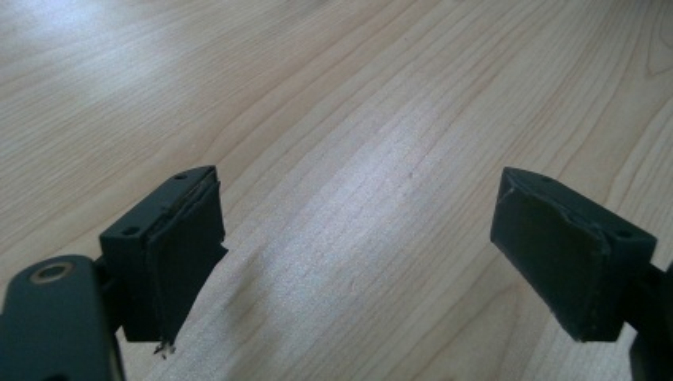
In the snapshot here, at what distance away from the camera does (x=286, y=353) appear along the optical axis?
4.32 inches

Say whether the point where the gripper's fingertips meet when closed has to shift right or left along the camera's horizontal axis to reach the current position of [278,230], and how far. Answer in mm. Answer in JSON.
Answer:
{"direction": "left", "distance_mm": 32}

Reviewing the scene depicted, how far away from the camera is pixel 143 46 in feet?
0.580

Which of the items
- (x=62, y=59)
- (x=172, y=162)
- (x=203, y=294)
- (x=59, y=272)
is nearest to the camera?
(x=59, y=272)

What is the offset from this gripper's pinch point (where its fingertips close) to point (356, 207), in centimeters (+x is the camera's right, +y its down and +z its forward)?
(-0.2, 0.4, 2.3)

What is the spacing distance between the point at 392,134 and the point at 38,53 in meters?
0.182

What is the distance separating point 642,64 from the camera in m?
0.176

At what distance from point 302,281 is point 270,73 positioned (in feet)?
0.339

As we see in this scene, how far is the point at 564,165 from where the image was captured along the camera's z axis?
0.145 metres

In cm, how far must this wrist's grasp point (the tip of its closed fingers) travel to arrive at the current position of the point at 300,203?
3.4

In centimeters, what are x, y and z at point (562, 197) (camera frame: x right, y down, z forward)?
(5.2, 0.2, 7.8)

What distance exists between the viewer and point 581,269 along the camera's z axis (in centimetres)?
7.0

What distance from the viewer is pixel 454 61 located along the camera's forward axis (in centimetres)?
17.5

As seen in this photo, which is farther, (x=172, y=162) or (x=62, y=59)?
(x=62, y=59)

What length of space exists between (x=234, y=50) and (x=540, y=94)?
0.153 m

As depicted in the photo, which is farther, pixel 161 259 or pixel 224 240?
pixel 224 240

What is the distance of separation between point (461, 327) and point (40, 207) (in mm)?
162

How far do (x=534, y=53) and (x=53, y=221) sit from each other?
232 millimetres

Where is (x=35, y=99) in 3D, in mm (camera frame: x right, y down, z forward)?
(-139, -42, 158)

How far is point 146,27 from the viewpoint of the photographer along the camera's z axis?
0.603 feet

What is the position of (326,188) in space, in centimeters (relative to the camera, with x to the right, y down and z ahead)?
(-0.4, -0.1, 13.9)

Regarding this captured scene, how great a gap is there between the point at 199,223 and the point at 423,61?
139mm

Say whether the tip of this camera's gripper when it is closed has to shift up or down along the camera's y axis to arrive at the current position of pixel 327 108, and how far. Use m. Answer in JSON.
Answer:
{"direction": "up", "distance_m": 0.040}

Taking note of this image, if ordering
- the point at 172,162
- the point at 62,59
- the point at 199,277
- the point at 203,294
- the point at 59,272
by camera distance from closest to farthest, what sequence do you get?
1. the point at 59,272
2. the point at 199,277
3. the point at 203,294
4. the point at 172,162
5. the point at 62,59

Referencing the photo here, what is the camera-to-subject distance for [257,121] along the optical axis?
6.07 inches

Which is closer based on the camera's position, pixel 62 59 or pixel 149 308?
pixel 149 308

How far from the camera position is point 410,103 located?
6.31 inches
